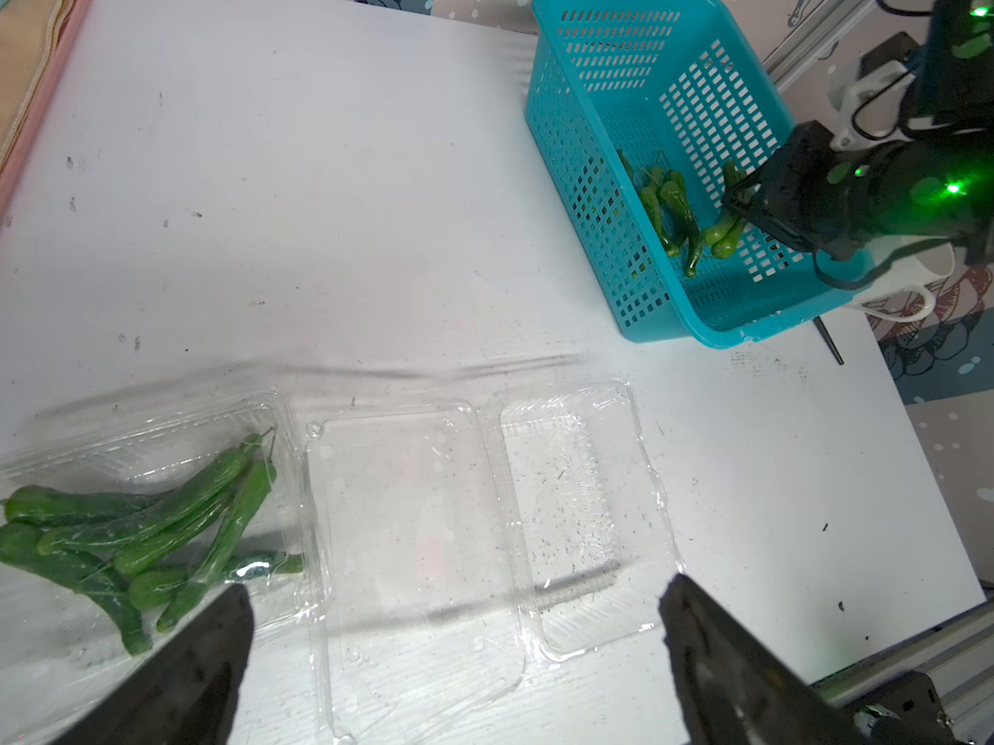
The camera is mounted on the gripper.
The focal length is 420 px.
1. Which gripper-frame move puts the fingers right at the container at <31, 653>? Round it.
left by 24 centimeters / down by 16 centimeters / forward by 8 centimeters
